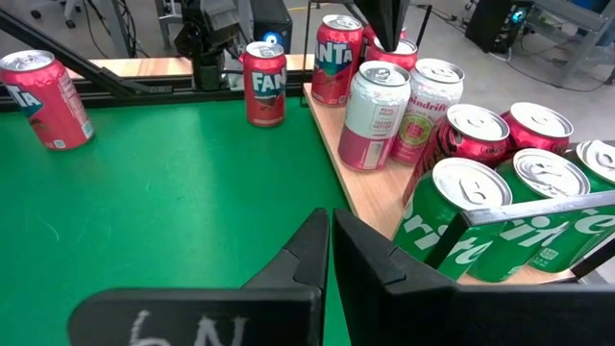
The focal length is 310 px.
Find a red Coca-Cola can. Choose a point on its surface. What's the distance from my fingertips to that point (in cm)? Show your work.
Where the fingertips would meet: pixel (335, 223), depth ≈ 10.9 cm
Red Coca-Cola can: pixel (541, 129), depth ≈ 27.6 cm
Ahead = object depth - fingertip depth = 27.6 - 10.9 = 16.7 cm
Right of the fingertips ≈ 20.1 cm
Down from the fingertips ≈ -5.5 cm
Total distance = √(ahead² + right² + down²) = √(16.7² + 20.1² + (-5.5)²) = 26.7 cm
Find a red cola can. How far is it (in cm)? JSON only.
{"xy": [471, 133], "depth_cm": 26.2}
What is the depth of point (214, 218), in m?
0.38
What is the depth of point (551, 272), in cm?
30.1
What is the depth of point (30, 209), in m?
0.36
